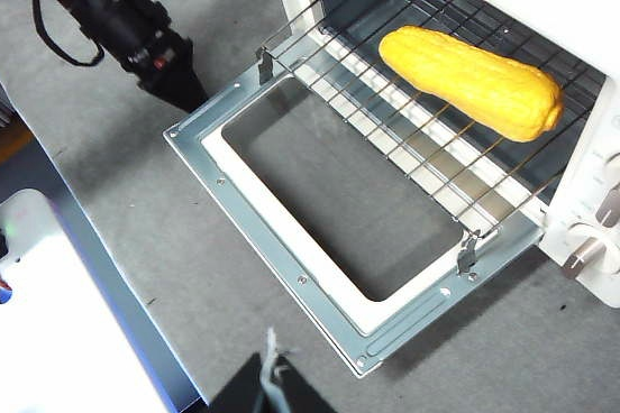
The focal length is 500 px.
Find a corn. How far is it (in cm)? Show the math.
Location: (468, 81)
Edge pixels: (386, 36), (558, 122)
Span in the image = √((558 - 386)² + (122 - 36)²) = 192 px
Actual span ≈ 13.3 cm
Depth = focal length · actual span / span in the image = 500 · 13.3 / 192 = 34.6 cm
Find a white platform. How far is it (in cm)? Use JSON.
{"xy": [15, 338], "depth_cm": 47.8}
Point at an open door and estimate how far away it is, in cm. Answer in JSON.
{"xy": [273, 212], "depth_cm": 41.5}
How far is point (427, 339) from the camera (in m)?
0.386
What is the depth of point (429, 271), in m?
0.364
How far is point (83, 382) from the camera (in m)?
0.444
